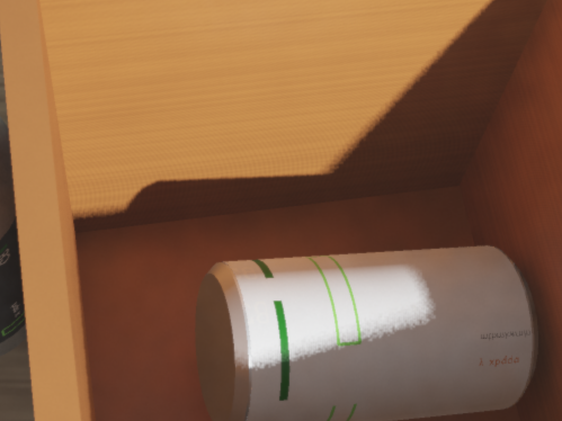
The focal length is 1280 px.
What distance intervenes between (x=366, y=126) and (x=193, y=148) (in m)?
0.07

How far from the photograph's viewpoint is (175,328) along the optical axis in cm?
55.4

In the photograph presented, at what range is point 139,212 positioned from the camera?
0.56 meters

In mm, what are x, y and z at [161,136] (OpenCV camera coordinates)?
(-47, -29, 500)

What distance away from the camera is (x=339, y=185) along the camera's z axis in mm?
571

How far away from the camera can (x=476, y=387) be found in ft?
1.61

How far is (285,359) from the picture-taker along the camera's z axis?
0.46 m

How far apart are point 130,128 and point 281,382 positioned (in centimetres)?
11.3

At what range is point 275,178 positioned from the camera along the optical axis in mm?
553

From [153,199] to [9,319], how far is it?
0.265 ft

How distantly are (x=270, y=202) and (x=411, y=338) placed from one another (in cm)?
12.3

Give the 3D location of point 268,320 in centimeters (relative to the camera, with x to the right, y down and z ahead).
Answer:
(-0.4, 4.0, 46.2)

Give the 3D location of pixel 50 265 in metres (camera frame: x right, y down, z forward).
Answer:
(-0.060, 0.014, 0.330)

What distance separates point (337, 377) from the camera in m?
0.47

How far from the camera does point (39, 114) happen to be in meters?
0.35

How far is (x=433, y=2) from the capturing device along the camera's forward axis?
445 millimetres
